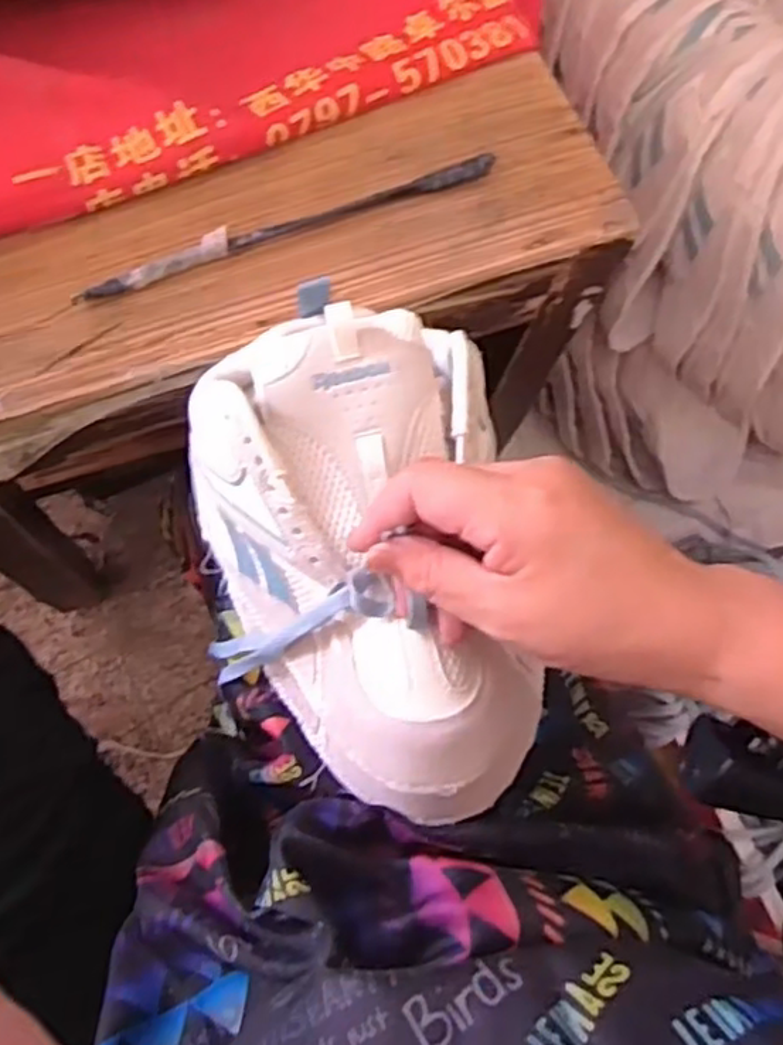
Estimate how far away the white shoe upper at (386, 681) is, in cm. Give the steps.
Opposite edges: (323, 305), (426, 824)
True size parallel to the image plane ≈ 25.0 cm
Size in pixels = √((426 - 323)² + (824 - 305)²) = 529 px
Focal length ≈ 860 px
Depth = focal length × true size / size in pixels = 860 × 25.0 / 529 = 40.6 cm
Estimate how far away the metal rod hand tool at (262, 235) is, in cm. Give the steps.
Opposite edges: (83, 291), (495, 158)
True size parallel to the image plane ≈ 22.6 cm
Size in pixels = √((495 - 83)² + (291 - 158)²) = 433 px
Depth = focal length × true size / size in pixels = 860 × 22.6 / 433 = 44.9 cm
